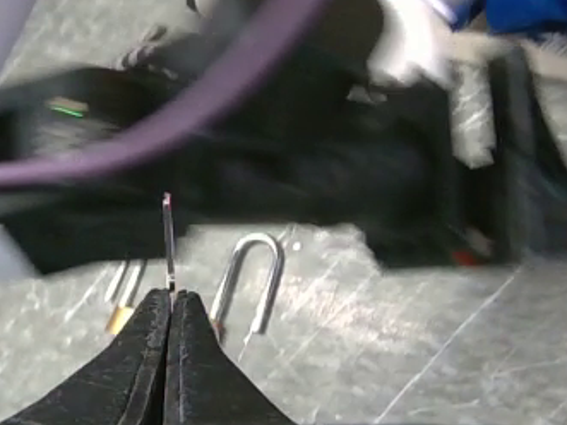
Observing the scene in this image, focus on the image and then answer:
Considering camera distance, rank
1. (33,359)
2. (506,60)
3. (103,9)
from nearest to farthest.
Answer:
(506,60) < (33,359) < (103,9)

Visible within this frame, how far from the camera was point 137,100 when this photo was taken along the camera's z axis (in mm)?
276

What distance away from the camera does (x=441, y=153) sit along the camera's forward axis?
320 mm

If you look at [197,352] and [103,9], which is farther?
[103,9]

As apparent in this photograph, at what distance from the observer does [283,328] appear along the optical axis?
0.53 meters

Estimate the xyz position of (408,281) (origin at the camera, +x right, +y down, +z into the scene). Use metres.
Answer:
(0.088, 0.050, 0.496)

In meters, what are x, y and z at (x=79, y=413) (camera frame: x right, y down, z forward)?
(-0.024, 0.024, 0.078)

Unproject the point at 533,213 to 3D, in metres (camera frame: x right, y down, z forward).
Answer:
(0.109, 0.000, 0.311)

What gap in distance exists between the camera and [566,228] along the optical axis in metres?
0.33

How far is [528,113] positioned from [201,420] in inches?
10.74

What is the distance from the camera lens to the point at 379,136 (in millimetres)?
315

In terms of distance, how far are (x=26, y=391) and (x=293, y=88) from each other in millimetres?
500

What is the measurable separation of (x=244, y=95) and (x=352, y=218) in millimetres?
98

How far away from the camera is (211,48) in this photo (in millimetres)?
240

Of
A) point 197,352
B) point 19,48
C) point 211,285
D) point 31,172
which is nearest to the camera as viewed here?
point 197,352

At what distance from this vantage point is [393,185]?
0.32 metres

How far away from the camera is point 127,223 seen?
0.846 ft

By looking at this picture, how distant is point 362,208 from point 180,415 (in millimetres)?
240

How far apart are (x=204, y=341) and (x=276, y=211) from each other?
0.19 metres

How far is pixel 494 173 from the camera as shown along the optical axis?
31.8 cm

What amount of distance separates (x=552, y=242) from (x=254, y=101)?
6.52 inches

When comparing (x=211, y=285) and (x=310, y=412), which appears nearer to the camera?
(x=310, y=412)

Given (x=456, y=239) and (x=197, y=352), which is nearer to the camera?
(x=197, y=352)
